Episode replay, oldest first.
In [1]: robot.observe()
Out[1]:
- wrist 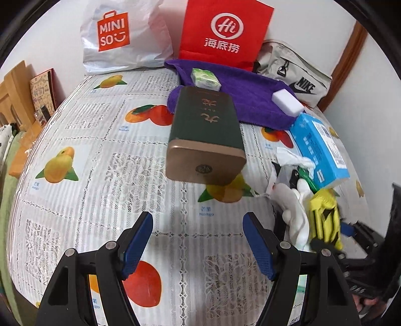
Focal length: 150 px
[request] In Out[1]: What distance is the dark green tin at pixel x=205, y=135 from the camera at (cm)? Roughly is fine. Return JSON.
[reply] {"result_cm": 15}
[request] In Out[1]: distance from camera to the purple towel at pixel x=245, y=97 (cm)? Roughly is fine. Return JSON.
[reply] {"result_cm": 32}
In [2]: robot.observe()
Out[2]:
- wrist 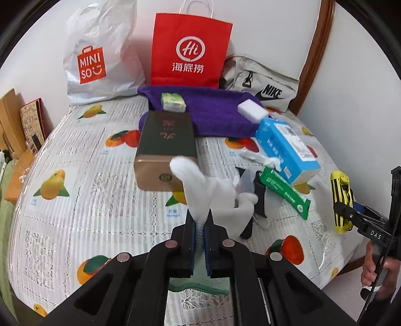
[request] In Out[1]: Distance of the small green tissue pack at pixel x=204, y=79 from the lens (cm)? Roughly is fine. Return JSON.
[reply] {"result_cm": 27}
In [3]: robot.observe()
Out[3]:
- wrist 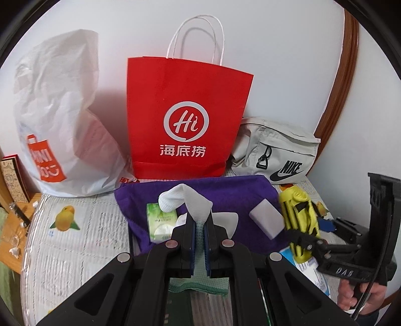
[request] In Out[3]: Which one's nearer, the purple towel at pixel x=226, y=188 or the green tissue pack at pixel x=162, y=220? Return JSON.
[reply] {"result": "green tissue pack"}
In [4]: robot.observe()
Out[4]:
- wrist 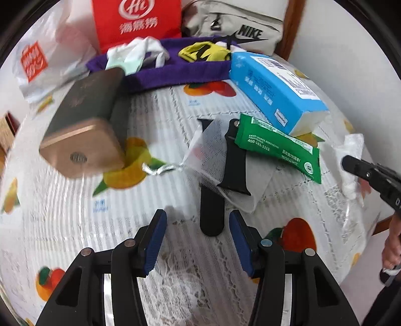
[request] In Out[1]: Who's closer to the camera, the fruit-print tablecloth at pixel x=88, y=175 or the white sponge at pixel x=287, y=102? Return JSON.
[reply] {"result": "fruit-print tablecloth"}
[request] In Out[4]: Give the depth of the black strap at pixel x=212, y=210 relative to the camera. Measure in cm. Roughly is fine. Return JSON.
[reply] {"result_cm": 13}
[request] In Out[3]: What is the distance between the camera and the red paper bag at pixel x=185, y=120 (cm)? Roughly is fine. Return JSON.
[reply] {"result_cm": 27}
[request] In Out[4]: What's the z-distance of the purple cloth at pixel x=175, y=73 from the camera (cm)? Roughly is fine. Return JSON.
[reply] {"result_cm": 19}
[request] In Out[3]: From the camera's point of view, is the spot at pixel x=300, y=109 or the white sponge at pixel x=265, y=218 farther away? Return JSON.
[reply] {"result": "spot at pixel x=300, y=109"}
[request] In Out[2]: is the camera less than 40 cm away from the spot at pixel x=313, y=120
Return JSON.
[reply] {"result": false}
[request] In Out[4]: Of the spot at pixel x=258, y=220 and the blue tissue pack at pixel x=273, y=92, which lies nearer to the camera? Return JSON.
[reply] {"result": "spot at pixel x=258, y=220"}
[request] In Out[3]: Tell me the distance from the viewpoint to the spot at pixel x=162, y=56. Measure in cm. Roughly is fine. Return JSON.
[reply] {"result_cm": 27}
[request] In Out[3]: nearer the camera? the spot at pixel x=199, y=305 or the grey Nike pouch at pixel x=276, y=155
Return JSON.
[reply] {"result": "spot at pixel x=199, y=305"}
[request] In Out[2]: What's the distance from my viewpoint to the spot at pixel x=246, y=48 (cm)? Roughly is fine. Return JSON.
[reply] {"result_cm": 45}
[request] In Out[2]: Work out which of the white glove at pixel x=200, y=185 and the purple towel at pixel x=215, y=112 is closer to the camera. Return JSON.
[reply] {"result": "white glove"}
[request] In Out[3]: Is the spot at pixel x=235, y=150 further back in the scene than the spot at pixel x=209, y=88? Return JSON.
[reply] {"result": true}
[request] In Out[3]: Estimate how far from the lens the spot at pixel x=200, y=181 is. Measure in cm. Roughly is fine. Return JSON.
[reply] {"result_cm": 34}
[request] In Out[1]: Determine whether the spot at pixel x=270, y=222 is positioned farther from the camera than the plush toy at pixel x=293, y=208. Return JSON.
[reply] {"result": true}
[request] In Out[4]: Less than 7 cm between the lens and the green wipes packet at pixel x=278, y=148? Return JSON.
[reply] {"result": false}
